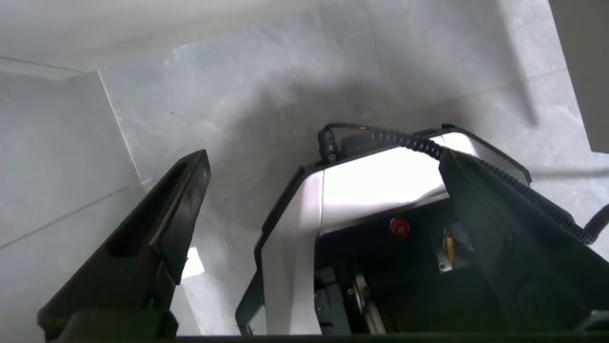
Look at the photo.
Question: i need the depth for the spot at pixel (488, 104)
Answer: Depth: 25.8 inches.

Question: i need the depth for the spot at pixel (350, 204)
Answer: Depth: 17.5 inches.

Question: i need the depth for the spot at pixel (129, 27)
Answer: Depth: 15.3 inches.

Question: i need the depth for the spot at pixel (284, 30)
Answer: Depth: 23.4 inches.

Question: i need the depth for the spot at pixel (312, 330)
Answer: Depth: 19.3 inches.

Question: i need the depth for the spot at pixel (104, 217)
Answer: Depth: 20.0 inches.

